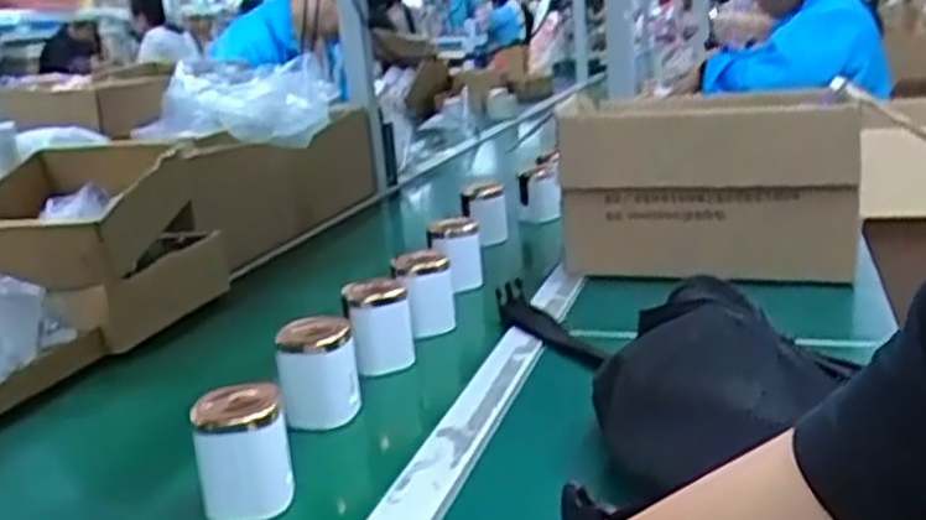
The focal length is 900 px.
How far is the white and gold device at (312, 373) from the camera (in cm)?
67.9
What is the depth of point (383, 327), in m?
0.769
